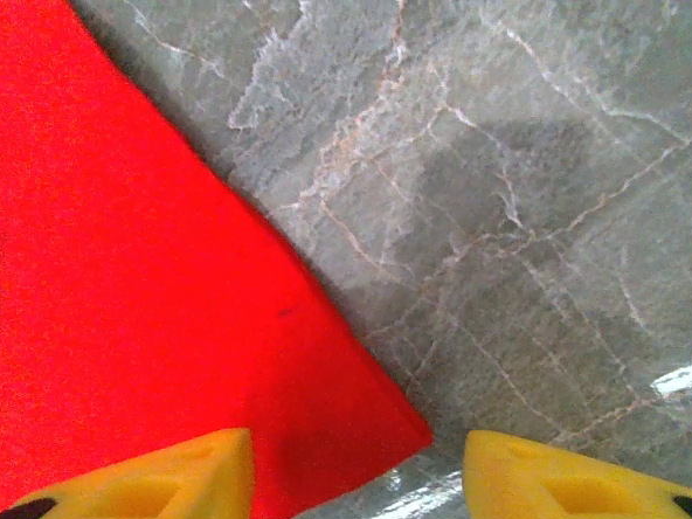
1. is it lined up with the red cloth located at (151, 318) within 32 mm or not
no
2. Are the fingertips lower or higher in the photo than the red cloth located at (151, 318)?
lower
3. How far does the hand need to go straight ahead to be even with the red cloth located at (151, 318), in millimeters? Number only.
18
